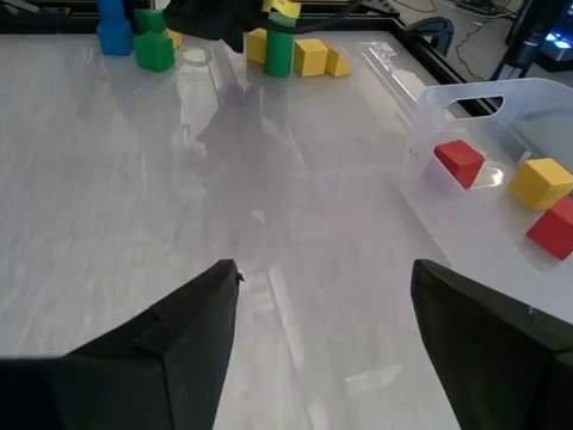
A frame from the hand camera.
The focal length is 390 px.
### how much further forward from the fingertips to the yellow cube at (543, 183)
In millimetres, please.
203 millimetres.

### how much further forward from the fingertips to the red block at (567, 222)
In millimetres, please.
160 millimetres.

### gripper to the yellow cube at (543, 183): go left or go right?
Right.

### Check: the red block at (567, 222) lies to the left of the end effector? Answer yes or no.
No.

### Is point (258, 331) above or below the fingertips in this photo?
Below.

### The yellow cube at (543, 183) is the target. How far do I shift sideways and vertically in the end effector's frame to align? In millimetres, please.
Right by 197 millimetres; down by 29 millimetres.

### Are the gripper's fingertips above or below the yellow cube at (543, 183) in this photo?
Below.

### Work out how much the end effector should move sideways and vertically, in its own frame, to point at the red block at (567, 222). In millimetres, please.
Right by 191 millimetres; down by 46 millimetres.

